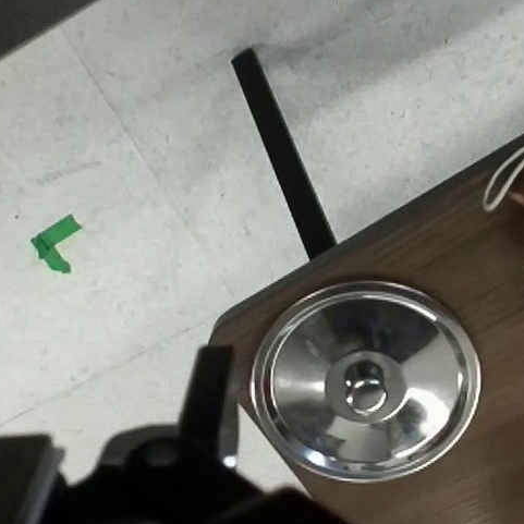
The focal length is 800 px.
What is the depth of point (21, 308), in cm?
115.8
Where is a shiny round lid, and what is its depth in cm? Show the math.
Location: (367, 368)
Opposite edges: (252, 381), (479, 381)
Apparent size = 479 − 252 = 227 px
True size ≈ 10.0 cm
Distance from the camera = focal length × true size / apparent size = 800 × 10.0 / 227 = 35.2 cm
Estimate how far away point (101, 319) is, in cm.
116.5
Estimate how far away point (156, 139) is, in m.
1.050
